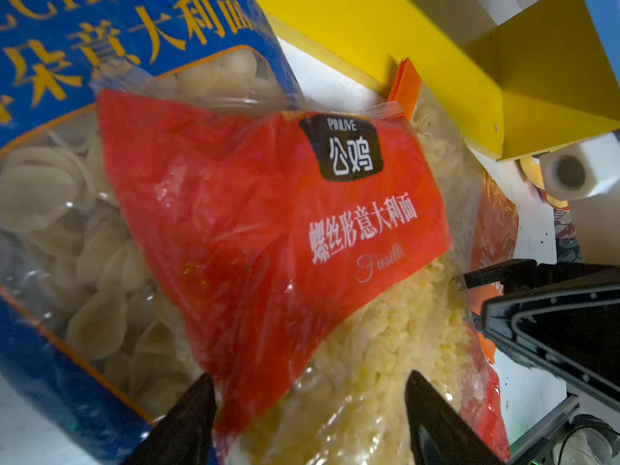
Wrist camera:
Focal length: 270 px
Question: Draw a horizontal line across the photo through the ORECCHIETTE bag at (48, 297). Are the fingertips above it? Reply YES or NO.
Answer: NO.

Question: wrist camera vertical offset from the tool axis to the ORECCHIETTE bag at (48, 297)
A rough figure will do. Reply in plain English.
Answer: Jog 0.03 m up.

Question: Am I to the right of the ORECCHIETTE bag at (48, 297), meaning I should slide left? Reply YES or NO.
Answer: YES.

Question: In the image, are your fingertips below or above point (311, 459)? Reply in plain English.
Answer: In the image, the fingertips are above point (311, 459).

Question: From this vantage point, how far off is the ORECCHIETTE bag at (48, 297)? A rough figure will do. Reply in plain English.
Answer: 0.08 m or so.

